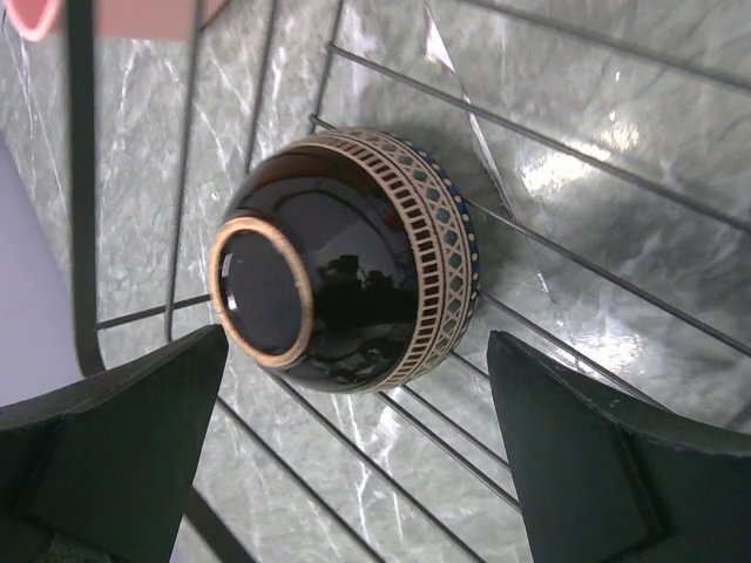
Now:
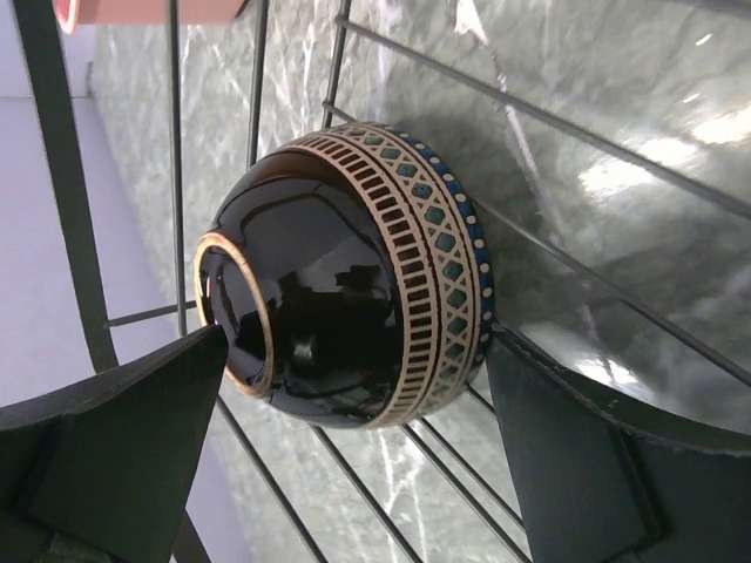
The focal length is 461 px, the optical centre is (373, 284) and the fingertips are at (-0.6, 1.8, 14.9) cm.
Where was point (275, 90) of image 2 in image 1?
[239, 105]
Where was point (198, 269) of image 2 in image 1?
[217, 256]
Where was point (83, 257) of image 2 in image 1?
[86, 254]
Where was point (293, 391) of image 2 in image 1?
[313, 358]
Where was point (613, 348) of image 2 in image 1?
[563, 307]
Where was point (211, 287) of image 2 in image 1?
[230, 273]
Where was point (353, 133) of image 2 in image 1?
[369, 138]
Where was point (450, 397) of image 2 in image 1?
[436, 363]
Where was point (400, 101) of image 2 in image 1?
[374, 115]
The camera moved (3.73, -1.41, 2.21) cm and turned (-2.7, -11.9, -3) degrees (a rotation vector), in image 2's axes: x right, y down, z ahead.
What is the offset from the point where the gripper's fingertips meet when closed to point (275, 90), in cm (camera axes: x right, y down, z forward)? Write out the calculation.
Same point in image 1: (239, 105)
Lens distortion: small
Corrected for the turn = (239, 105) rotated by (2.7, 11.9, 3) degrees = (346, 82)
Disparity in x = 346 - 275 = 71 px
Pixels from centre = 346 - 373 = -27 px
Depth = (focal length * move right - pixels from centre * move ahead) / disparity = (461 * 3.73 - (-27) * 2.21) / 71 = (1719.53 - (-59.67)) / 71 = 1779.2 / 71 = 25.1 cm
Right of the camera = (x - centre x) * depth / focal length = (275 - 373) * 25.1 / 461 = -5.3 cm
Down from the camera = (y - centre y) * depth / focal length = (90 - 284) * 25.1 / 461 = -10.6 cm
Offset = (right, down, depth) - fingertips = (-5.3, -10.6, 25.1) - (-0.6, 1.8, 14.9) = (-4.7, -12.4, 10.2) cm
Is that point where the fingertips would close? no
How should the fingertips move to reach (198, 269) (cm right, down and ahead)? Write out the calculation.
Same point in image 1: (217, 256)
Lens distortion: small
Corrected for the turn = (217, 256) rotated by (2.7, 11.9, 3) degrees = (320, 230)
Disparity in x = 320 - 198 = 122 px
Pixels from centre = 320 - 373 = -53 px
Depth = (focal length * move right - pixels from centre * move ahead) / disparity = (461 * 3.73 - (-53) * 2.21) / 122 = (1719.53 - (-117.13)) / 122 = 1836.66 / 122 = 15.1 cm
Right of the camera = (x - centre x) * depth / focal length = (198 - 373) * 15.1 / 461 = -5.7 cm
Down from the camera = (y - centre y) * depth / focal length = (269 - 284) * 15.1 / 461 = -0.5 cm
Offset = (right, down, depth) - fingertips = (-5.7, -0.5, 15.1) - (-0.6, 1.8, 14.9) = (-5.1, -2.3, 0.2) cm
Is that point where the fingertips would close? no
